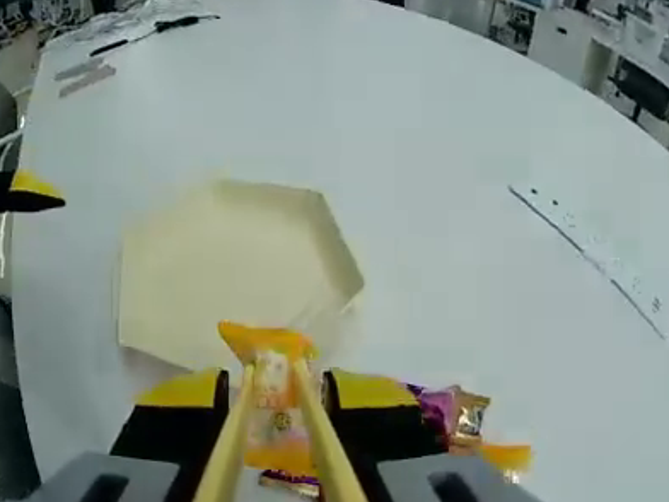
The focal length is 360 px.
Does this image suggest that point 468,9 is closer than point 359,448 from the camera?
No

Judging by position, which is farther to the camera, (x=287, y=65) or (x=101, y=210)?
(x=287, y=65)

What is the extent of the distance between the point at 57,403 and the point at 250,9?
1.214 metres

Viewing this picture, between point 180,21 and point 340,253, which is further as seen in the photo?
point 180,21

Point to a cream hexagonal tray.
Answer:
(236, 270)

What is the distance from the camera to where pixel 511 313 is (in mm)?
308

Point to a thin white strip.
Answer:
(593,251)

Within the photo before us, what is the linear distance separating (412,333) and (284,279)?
120 mm

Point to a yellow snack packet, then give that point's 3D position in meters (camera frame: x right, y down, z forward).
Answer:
(272, 366), at (-0.023, 0.045, 0.132)

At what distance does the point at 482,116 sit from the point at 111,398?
2.043 feet

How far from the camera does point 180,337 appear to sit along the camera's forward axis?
26.8 centimetres

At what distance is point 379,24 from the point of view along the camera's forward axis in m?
0.861

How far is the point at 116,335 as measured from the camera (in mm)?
266

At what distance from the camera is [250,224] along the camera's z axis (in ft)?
1.154

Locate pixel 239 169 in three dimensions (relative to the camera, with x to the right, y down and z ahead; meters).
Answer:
(-0.113, -0.097, 0.413)

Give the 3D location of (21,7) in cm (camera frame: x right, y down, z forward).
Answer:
(-492.5, -387.0, 307.1)

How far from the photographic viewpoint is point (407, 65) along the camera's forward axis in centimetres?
65.2

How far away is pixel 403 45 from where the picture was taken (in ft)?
2.449

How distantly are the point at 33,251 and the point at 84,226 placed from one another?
0.075 meters

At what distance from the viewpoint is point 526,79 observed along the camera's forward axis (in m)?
0.682
